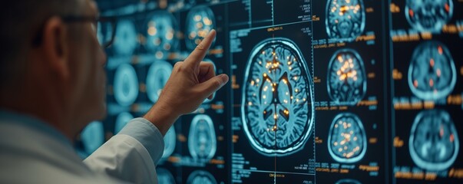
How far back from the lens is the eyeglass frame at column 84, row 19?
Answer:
115 cm.
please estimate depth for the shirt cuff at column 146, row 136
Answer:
151 cm.
